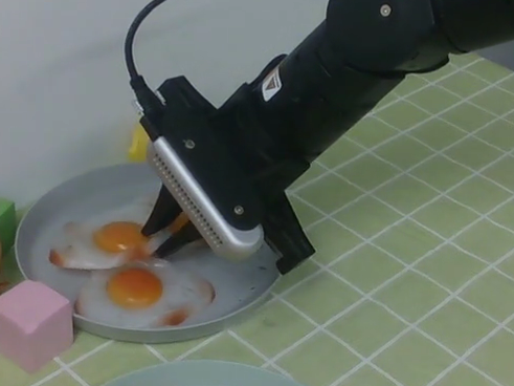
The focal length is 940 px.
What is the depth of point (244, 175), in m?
0.57
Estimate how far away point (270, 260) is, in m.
0.68
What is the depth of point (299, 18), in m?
0.84
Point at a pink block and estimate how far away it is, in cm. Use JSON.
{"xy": [31, 323], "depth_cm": 56.3}
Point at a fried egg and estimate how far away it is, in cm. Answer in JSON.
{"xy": [148, 294], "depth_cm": 63.4}
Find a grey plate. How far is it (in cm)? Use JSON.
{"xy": [207, 383], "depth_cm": 57.8}
